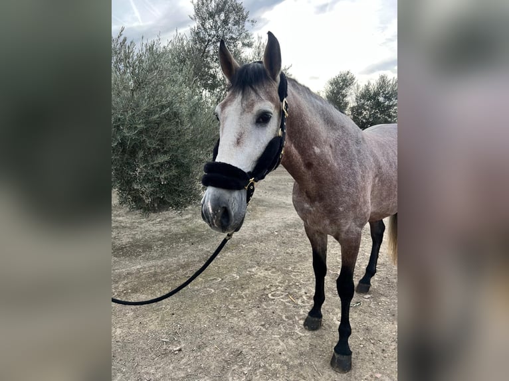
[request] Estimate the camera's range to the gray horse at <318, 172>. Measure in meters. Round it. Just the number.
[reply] 1.62
